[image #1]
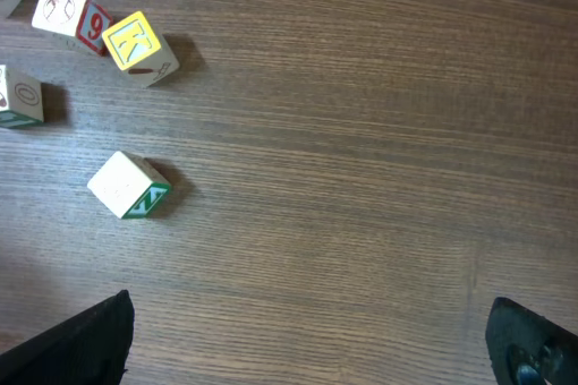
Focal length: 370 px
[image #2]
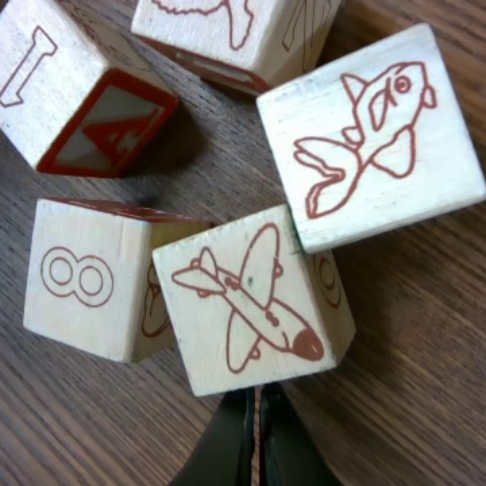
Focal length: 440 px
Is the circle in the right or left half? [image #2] Left.
